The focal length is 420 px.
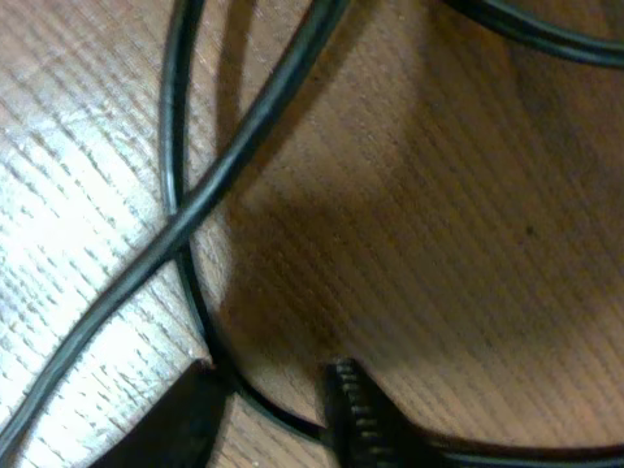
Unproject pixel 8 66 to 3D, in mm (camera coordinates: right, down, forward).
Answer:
(-58, -32, 75)

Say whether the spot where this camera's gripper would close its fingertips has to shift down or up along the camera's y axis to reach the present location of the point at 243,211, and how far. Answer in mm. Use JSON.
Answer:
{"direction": "up", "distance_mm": 39}

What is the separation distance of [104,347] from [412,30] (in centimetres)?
9.5

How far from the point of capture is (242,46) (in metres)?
0.079

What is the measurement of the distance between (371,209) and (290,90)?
30mm

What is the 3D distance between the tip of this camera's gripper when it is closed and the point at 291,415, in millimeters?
16

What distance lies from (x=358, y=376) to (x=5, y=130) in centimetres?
8.5

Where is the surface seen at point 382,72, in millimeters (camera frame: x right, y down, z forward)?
(14, -31, 83)

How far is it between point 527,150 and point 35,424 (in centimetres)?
13.1

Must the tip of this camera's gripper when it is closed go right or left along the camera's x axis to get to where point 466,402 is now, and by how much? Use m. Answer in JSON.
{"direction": "right", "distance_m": 0.048}

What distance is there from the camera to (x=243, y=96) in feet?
0.268

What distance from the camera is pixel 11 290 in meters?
0.088

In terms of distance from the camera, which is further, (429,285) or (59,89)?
(429,285)

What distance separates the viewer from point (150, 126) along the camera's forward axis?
0.081m

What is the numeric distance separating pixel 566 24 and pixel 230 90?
6.6 centimetres

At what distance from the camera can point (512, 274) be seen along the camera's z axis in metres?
0.100

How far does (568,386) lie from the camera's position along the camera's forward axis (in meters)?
0.112

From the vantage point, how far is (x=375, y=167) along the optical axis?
0.089 m

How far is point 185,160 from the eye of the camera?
8.4 cm

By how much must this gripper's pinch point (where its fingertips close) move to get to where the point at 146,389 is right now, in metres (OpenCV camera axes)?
(-0.031, 0.004, 0.004)

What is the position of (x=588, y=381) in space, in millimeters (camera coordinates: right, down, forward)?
(69, 37, 112)

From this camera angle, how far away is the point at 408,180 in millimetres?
91

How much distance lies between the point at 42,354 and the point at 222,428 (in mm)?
47

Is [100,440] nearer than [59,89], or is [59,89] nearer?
[59,89]

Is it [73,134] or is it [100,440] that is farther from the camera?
[100,440]
